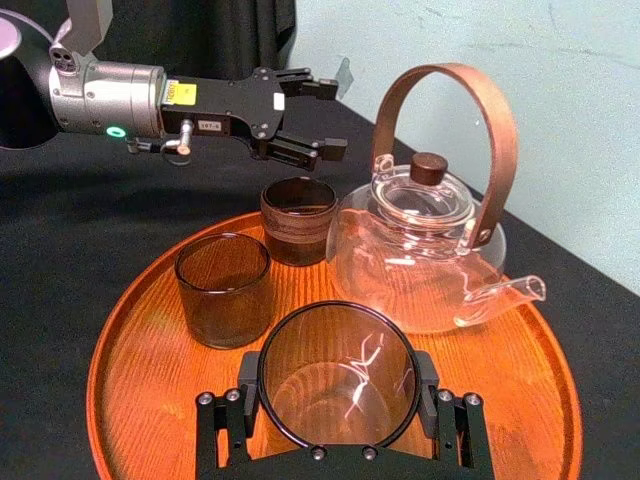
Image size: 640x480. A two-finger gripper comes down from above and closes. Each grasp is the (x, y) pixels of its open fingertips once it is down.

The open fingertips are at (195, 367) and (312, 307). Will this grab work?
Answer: No

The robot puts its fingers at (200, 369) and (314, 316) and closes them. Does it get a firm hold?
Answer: No

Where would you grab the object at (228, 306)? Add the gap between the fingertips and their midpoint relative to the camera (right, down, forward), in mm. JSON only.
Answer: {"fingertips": [[165, 301], [285, 282]], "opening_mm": 87, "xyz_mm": [-70, 34, 291]}

